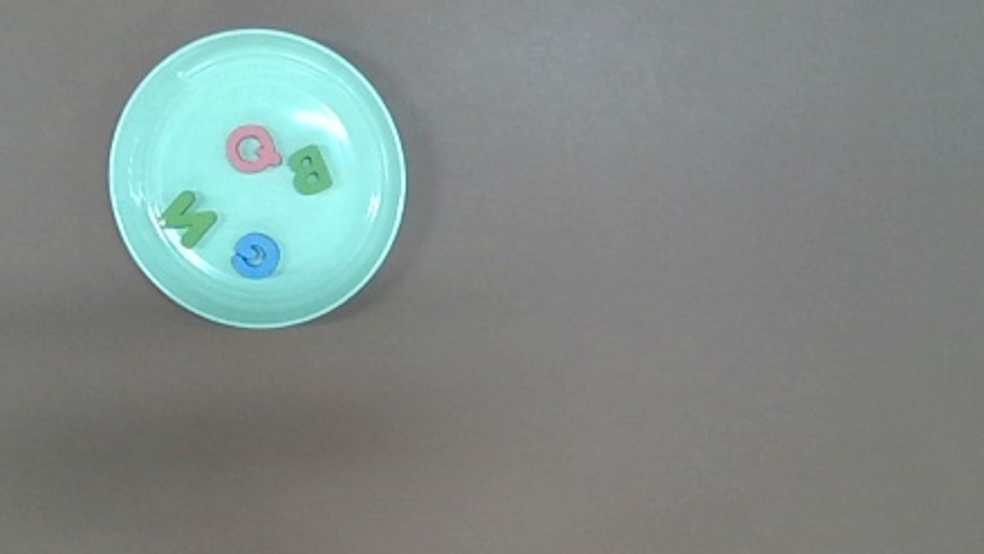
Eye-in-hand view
> Estimate depth: the green plate. Tell me briefly.
The green plate sits about 0.598 m away.
> How much is the width of the green plate? Tell me briefly.
About 0.197 m, judging by the image.
